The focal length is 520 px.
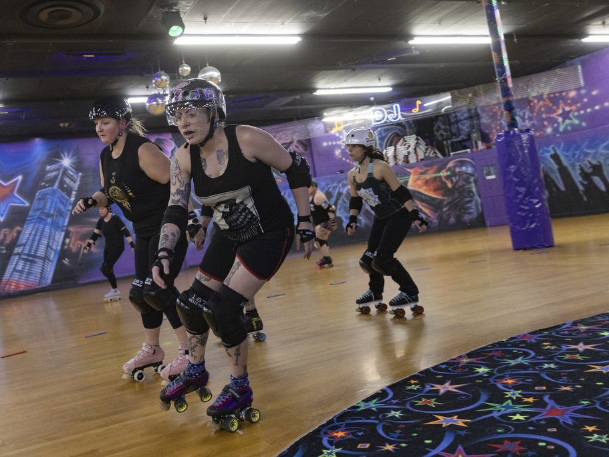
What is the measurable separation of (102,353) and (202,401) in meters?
2.24

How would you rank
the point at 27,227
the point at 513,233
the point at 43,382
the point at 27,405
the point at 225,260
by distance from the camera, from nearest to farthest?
the point at 225,260, the point at 27,405, the point at 43,382, the point at 513,233, the point at 27,227

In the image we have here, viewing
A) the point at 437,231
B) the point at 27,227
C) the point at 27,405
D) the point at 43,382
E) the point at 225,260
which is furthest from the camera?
the point at 437,231

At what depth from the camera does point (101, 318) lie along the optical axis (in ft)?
21.4

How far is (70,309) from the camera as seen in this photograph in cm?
805

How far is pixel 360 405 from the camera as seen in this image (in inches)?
89.3

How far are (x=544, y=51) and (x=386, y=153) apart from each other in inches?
191

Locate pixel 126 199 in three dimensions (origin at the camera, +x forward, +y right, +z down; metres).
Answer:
(3.09, -1.06, -0.17)

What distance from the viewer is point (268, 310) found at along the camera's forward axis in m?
5.46

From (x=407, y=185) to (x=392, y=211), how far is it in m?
10.8

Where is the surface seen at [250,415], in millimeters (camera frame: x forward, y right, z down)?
(2265, -235, 812)

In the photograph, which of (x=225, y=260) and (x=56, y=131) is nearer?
(x=225, y=260)

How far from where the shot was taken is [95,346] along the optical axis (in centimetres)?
460

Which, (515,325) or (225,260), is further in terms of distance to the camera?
(515,325)

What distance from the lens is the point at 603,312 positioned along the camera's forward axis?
3231 millimetres

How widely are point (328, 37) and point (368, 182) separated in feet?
20.1

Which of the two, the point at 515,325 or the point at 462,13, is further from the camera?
the point at 462,13

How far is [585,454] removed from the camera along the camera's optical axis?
60.9 inches

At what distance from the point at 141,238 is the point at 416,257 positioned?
6350mm

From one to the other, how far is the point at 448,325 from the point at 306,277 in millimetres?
4653

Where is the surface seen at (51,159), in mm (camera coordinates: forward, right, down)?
(12668, -6140, -1673)

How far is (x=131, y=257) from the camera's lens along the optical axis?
1315cm

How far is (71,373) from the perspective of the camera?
146 inches
